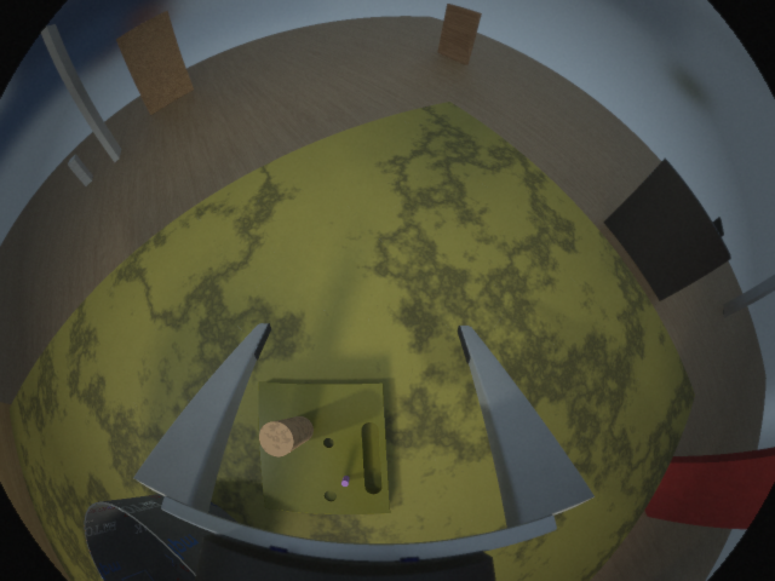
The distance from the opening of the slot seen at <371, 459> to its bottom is 0.9 cm.
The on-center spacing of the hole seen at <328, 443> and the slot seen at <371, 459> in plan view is 3.7 cm.
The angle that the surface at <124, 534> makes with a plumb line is 6 degrees.
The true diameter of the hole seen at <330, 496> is 1.0 cm.
